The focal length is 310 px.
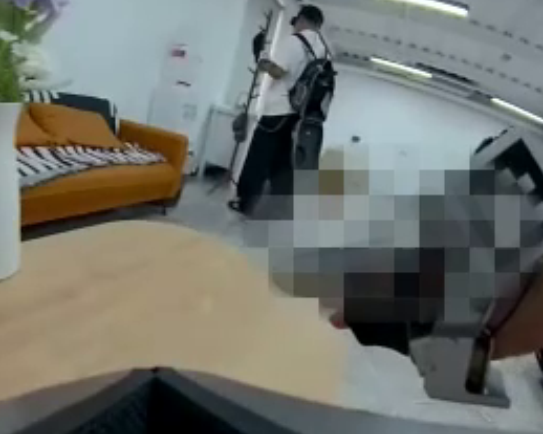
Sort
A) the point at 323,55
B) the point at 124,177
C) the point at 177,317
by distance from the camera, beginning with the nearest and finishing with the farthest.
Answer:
the point at 177,317, the point at 124,177, the point at 323,55

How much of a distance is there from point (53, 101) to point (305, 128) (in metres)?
1.719

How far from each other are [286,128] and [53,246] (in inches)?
83.36

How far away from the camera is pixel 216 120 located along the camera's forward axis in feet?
10.303

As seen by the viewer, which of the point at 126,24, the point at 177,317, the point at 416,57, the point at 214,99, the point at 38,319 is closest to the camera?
the point at 38,319

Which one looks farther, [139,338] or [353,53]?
[353,53]

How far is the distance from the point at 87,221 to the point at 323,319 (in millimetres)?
1372

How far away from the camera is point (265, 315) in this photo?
495 mm

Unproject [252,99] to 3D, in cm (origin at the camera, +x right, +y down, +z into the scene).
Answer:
(-12.5, -101.7, 272.3)

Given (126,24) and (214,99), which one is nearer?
(126,24)

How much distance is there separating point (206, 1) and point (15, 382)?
299.0cm

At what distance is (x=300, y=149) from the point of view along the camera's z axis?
243.7 cm

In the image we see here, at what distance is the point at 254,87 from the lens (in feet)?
8.830

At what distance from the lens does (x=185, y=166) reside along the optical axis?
5.981 ft

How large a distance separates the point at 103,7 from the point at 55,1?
69.54 inches

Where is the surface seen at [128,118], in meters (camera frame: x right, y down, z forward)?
(-0.985, -0.734, 2.063)

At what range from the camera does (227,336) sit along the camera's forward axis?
1.343 feet

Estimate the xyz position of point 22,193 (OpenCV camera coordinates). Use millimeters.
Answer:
(-842, -87, 855)

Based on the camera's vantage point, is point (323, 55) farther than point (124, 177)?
Yes

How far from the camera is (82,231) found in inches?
19.96

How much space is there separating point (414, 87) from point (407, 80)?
14.4cm

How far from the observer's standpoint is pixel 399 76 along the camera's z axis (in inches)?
210.06

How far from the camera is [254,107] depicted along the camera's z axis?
274.9cm
